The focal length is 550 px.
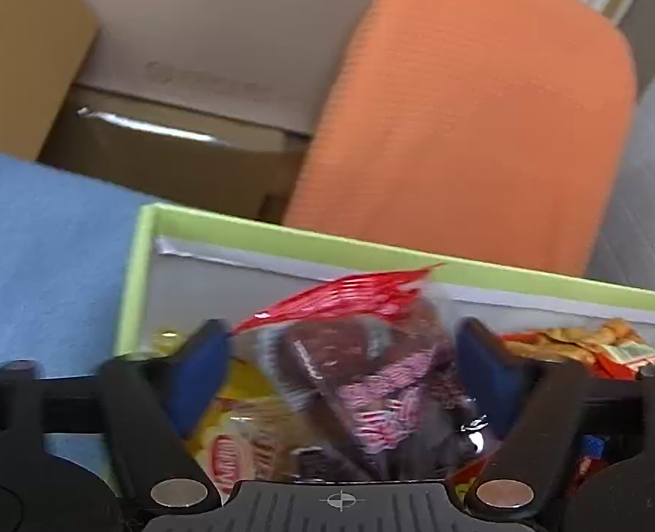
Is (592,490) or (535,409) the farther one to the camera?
(535,409)

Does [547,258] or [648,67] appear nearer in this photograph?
[547,258]

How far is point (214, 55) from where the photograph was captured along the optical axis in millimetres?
594

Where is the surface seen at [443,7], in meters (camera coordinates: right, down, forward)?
(0.111, -0.248, 0.487)

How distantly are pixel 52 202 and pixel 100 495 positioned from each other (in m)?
0.238

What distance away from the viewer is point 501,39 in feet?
1.682

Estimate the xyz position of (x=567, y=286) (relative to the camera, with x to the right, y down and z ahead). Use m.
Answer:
(0.106, 0.011, 0.231)

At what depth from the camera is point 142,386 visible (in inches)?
3.57

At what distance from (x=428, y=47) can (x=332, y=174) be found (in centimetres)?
15.9

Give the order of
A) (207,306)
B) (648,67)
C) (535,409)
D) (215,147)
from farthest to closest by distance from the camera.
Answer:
(648,67) → (215,147) → (207,306) → (535,409)

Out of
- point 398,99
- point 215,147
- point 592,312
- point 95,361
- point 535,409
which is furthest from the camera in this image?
point 215,147

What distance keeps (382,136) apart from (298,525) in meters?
0.509

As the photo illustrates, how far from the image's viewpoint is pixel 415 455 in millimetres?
146

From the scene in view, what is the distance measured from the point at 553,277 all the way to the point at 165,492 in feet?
0.656

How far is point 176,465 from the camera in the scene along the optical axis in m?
0.071

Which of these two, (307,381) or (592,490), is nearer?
(592,490)

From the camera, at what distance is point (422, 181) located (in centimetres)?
57.3

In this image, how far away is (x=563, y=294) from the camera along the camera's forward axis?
233mm

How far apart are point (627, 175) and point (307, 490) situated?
104.6 centimetres

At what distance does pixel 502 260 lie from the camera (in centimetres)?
63.4

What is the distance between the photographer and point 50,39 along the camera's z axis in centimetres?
44.3

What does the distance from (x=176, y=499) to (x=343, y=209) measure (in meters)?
0.513

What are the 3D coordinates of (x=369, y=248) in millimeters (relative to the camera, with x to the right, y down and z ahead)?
(15, -6, 195)
